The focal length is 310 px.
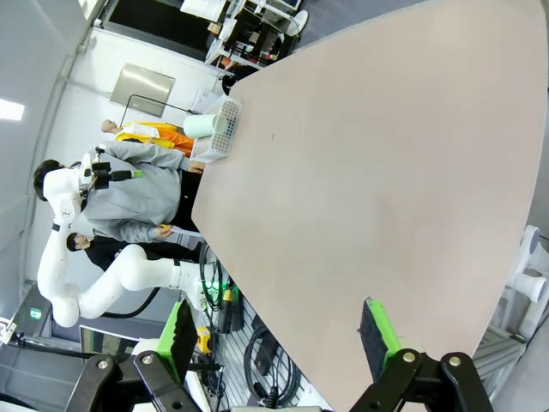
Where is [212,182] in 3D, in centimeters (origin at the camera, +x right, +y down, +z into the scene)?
(-23.0, -12.2, 110.3)

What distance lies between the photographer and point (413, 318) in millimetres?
303

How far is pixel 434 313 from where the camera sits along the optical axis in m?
0.282

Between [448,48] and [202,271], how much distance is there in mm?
1060

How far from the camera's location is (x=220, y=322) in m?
1.033

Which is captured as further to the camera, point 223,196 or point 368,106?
point 223,196

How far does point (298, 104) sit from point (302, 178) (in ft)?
0.630

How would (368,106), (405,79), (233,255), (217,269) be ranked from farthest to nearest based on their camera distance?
(217,269), (233,255), (368,106), (405,79)

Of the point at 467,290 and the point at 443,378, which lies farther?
the point at 467,290

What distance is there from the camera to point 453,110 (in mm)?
309

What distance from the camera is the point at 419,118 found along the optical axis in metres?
0.354

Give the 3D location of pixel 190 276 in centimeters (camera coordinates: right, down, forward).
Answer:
(-31.9, 22.5, 111.0)

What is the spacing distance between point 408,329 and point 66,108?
4.729m

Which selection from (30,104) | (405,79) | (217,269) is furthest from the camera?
(30,104)

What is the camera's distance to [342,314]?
39.8 cm

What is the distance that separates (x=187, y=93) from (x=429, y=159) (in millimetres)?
4471

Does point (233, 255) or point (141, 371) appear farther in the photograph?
point (233, 255)

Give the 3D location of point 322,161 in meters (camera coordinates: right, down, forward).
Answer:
(0.080, -0.094, 0.527)

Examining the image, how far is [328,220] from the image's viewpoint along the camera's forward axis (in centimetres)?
47.8

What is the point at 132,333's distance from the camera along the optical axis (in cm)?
443.9

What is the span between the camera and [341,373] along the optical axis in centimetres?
36.9

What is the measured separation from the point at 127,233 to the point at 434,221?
1.395m

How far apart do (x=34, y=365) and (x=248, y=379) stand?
3.730 m
